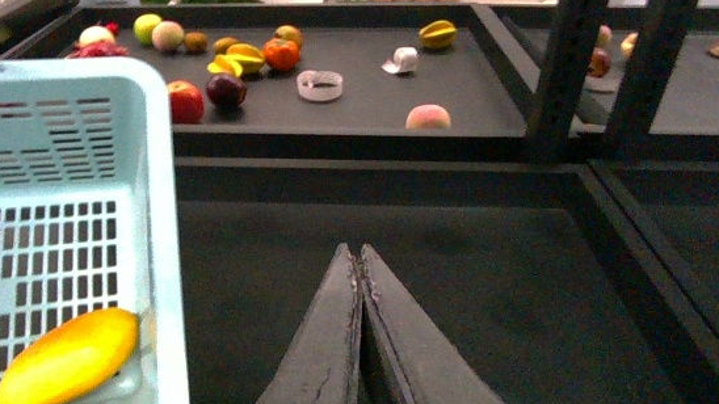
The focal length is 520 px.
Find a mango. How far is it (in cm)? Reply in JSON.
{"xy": [84, 350], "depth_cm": 42.9}
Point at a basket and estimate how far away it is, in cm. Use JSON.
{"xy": [29, 209], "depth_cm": 52.1}
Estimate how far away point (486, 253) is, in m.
0.715
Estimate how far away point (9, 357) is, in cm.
46.4
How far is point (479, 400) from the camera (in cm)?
6.3
